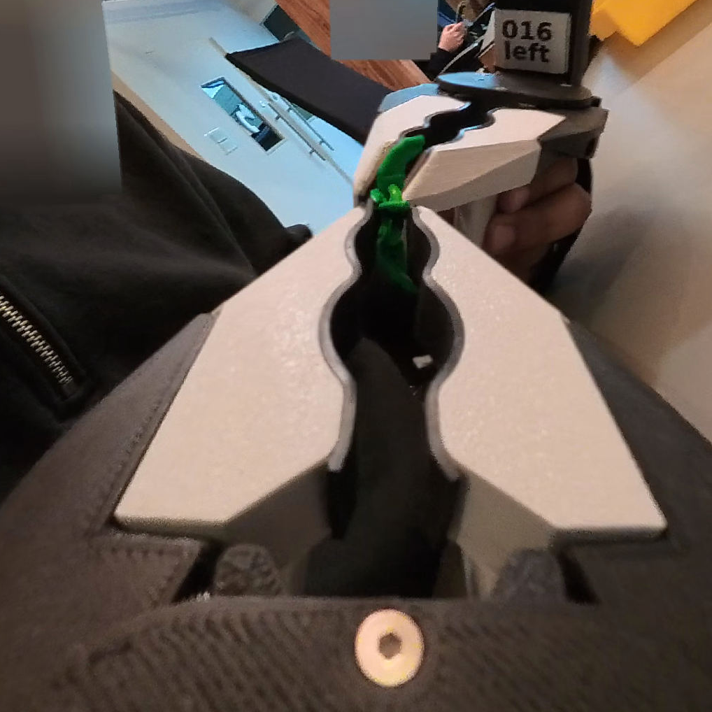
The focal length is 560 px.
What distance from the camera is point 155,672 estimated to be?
0.181 feet

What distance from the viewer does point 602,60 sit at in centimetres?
49.0

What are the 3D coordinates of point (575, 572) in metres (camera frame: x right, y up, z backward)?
(0.024, -0.022, -0.064)

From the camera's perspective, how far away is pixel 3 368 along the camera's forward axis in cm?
22.9

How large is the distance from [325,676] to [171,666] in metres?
0.013

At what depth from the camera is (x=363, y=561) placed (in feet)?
0.734

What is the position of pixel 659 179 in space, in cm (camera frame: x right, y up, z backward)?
(15.6, 9.2, -26.4)

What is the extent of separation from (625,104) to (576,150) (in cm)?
23.6

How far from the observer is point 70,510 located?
2.83 inches

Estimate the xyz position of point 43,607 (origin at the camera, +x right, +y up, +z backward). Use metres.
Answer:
(-0.031, -0.024, -0.064)

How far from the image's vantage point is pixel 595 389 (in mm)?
81

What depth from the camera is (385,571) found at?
22.2 centimetres

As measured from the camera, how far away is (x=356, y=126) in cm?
116.2

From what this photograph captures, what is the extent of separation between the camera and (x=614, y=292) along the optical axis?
233 mm
